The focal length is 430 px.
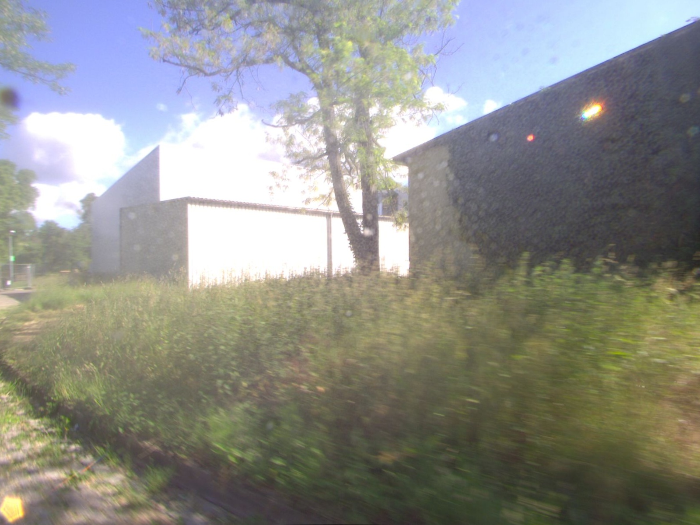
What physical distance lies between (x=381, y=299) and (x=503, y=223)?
7166 mm

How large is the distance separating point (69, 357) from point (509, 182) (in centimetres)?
952

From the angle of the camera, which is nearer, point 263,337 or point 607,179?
point 263,337

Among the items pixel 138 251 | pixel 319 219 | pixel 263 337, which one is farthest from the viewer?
pixel 138 251

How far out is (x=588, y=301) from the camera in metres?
3.65

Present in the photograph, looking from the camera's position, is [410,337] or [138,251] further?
[138,251]

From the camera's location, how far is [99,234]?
78.3 m

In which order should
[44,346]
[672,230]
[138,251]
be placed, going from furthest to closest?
[138,251]
[672,230]
[44,346]

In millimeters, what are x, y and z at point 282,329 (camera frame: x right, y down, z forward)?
(-698, 667, 4383)

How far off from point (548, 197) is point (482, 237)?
1772 millimetres

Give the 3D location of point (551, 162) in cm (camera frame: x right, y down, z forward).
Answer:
(427, -203, 936)

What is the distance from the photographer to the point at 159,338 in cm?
493

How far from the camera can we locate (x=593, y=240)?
349 inches

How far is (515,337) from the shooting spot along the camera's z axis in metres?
3.83

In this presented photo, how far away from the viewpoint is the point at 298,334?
430 centimetres

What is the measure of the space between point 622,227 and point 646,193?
2.30ft

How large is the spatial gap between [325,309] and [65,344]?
450 centimetres

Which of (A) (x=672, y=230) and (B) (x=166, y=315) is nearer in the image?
(B) (x=166, y=315)

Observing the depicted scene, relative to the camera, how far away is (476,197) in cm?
1106

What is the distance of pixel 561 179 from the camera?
362 inches

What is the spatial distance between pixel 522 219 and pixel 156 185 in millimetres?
44960

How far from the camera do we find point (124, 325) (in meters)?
5.54

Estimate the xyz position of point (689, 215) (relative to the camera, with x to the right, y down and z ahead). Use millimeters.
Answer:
(5867, -787, 7671)
